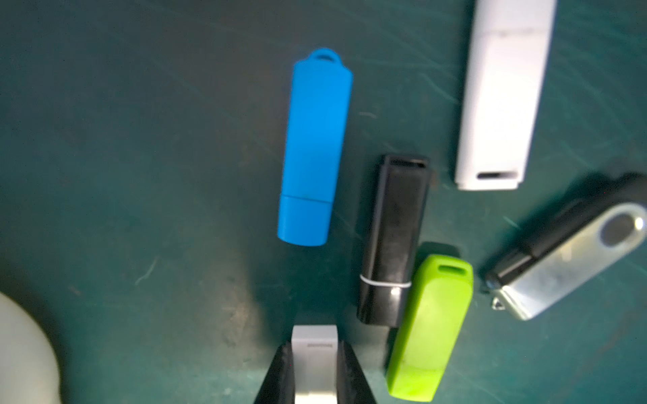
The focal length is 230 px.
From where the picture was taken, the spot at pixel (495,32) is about 0.062 m away.
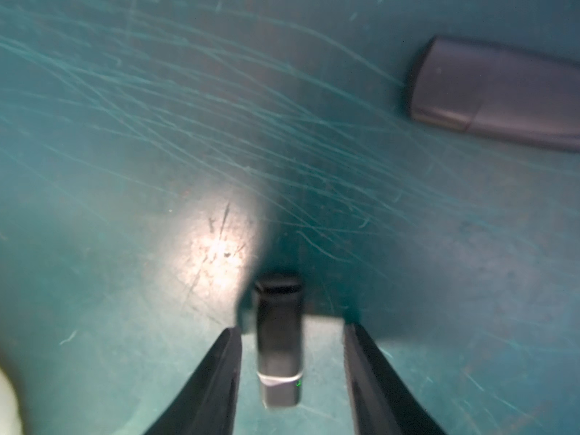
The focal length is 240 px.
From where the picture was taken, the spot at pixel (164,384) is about 0.118 m away.
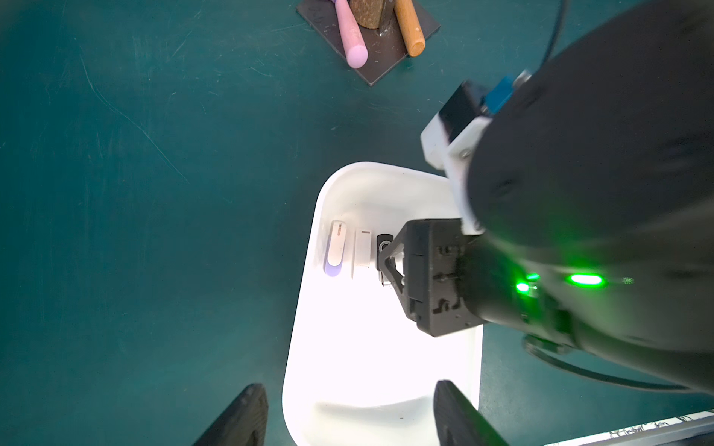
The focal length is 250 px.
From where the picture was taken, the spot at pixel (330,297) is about 0.270 m away.
